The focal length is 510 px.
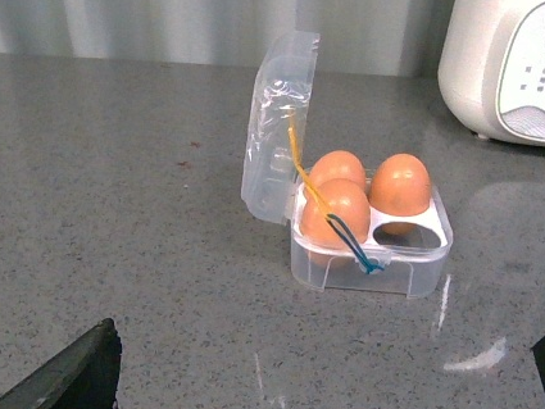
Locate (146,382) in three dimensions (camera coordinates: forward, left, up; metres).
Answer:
(0.253, 0.063, -0.090)

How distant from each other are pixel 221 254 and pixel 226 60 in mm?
484

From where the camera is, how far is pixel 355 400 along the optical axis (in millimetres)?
247

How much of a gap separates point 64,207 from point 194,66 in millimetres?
420

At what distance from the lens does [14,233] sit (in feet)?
1.20

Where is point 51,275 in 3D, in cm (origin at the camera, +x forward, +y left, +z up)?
(32.6, 14.1, -4.5)

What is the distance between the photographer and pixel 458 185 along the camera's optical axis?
45.4cm

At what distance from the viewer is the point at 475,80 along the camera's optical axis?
51.4 cm

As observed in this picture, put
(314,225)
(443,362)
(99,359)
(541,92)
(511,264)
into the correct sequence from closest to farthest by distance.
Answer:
1. (99,359)
2. (443,362)
3. (314,225)
4. (511,264)
5. (541,92)

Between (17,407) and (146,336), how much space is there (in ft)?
0.71

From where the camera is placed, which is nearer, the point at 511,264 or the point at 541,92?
the point at 511,264

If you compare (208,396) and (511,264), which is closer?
(208,396)

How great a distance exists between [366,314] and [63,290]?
7.27 inches

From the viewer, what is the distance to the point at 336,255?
0.30m

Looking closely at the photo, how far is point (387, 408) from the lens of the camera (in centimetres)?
24.3

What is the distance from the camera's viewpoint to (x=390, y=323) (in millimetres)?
296

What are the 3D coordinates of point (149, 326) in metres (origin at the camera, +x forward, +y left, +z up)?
(0.288, 0.070, -0.069)

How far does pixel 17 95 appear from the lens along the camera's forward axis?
62.6 cm

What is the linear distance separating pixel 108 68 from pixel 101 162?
0.32 m

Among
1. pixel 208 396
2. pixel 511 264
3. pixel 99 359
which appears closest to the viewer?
pixel 99 359

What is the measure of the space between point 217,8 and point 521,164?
463mm

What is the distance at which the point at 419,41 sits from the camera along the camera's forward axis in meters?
0.73

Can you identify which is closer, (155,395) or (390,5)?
(155,395)
